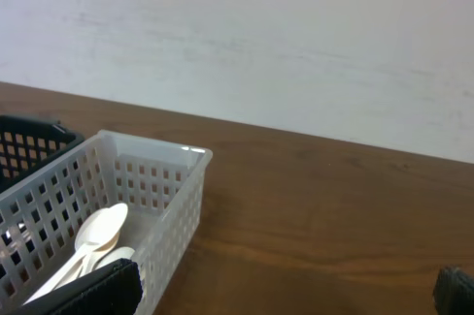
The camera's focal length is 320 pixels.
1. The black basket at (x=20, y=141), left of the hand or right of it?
left
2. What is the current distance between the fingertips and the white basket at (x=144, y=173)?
roughly 11.2 inches
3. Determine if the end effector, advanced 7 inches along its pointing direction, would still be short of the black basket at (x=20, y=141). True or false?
true
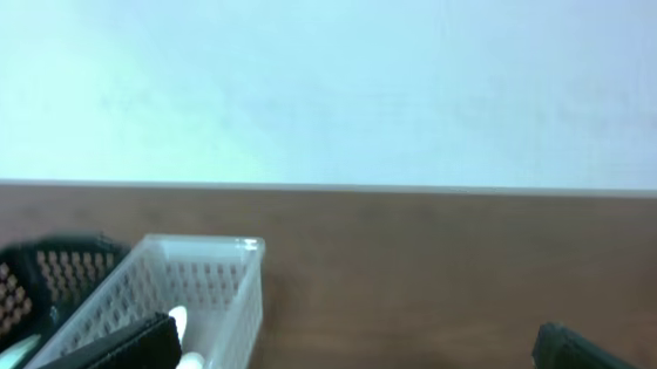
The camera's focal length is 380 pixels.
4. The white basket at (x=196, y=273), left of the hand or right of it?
left
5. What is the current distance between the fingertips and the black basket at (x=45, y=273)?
roughly 17.0 inches
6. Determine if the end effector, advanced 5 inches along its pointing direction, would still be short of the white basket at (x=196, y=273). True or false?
true
